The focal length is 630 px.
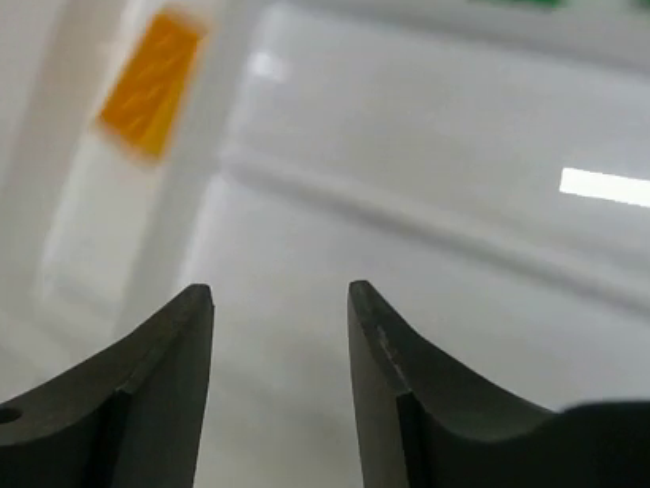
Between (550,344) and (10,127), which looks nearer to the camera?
(550,344)

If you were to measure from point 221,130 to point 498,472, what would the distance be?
23.6 centimetres

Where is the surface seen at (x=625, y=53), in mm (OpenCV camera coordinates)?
(108, -69, 226)

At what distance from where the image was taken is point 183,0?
29.8 cm

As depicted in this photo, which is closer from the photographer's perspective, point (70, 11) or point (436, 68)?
point (436, 68)

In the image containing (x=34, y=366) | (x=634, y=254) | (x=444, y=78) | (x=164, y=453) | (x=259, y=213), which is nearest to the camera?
(x=164, y=453)

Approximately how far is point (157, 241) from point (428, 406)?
8.77 inches

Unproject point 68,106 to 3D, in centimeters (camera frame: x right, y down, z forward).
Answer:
(-12.2, -6.5, 28.9)

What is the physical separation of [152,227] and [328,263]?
91 mm

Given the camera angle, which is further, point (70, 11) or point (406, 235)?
point (70, 11)

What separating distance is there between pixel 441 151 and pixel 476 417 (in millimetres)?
186

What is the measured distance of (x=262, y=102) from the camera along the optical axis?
0.902 feet

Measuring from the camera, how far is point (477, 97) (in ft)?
0.80

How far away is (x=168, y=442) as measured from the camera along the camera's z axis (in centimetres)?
10.5

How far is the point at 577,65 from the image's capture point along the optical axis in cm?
23.2

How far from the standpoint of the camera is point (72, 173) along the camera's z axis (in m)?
0.31

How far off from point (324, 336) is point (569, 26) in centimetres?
15.3

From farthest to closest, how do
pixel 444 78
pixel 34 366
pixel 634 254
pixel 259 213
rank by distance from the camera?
1. pixel 34 366
2. pixel 259 213
3. pixel 444 78
4. pixel 634 254

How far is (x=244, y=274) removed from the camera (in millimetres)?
275

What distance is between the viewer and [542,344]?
231 millimetres

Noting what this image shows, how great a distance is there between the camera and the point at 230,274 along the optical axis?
0.28m

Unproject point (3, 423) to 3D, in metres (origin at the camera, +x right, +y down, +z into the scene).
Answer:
(-0.037, 0.020, 0.070)
